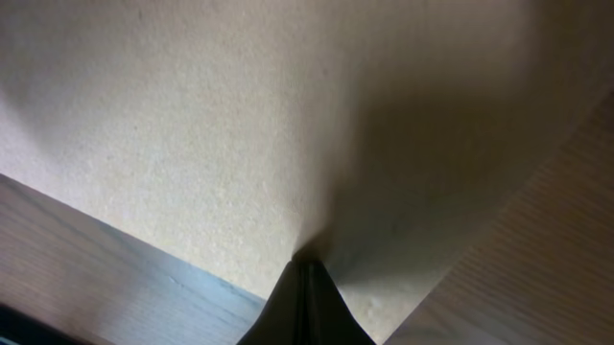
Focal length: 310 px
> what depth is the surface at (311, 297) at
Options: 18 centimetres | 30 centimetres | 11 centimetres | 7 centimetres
7 centimetres
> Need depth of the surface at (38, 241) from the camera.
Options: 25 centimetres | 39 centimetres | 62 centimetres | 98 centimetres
25 centimetres
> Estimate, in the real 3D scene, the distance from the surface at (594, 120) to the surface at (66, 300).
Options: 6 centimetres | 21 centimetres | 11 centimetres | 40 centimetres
40 centimetres
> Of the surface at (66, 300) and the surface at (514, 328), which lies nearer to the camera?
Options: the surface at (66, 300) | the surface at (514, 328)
the surface at (514, 328)
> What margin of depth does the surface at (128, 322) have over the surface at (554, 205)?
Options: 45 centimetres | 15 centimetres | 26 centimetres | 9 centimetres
9 centimetres
